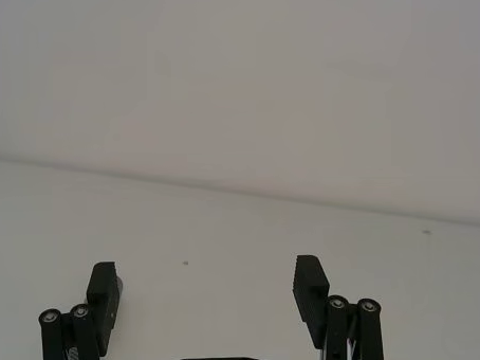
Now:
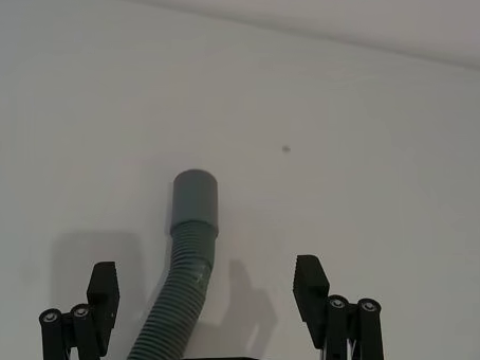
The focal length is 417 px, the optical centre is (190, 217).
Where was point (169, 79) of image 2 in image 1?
[103, 218]
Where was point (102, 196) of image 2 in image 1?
[35, 291]
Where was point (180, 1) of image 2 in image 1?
[123, 169]
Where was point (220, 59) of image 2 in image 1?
[144, 204]
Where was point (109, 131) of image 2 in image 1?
[51, 251]
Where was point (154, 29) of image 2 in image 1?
[99, 186]
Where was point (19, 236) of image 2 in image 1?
out of view
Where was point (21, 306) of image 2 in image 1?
out of view
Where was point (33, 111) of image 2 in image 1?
out of view
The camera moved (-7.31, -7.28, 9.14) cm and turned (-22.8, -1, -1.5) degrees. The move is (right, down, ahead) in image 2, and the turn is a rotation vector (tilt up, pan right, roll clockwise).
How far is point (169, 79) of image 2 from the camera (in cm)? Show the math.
In image 1: (103, 218)
Lens distortion: small
With the camera's turn undone = (103, 218) rotated by (22.8, 1, 1.5) degrees = (106, 41)
Disparity in x = 106 - 169 = -63 px
Pixels from centre = 106 - 190 = -84 px
Depth = (focal length * move right - pixels from centre * move ahead) / disparity = (417 * (-7.31) - (-84) * 9.14) / (-63) = (-3048.27 - (-767.76)) / (-63) = -2280.51 / (-63) = 36.2 cm
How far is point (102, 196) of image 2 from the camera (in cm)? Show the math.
In image 1: (35, 291)
Lens distortion: small
With the camera's turn undone = (35, 291) rotated by (22.8, 1, 1.5) degrees = (42, 119)
Disparity in y = 119 - 196 = -77 px
Pixels from centre = 119 - 217 = -98 px
Depth = (focal length * move down - pixels from centre * move ahead) / disparity = (417 * (-7.28) - (-98) * 9.14) / (-77) = (-3035.76 - (-895.72)) / (-77) = -2140.04 / (-77) = 27.8 cm
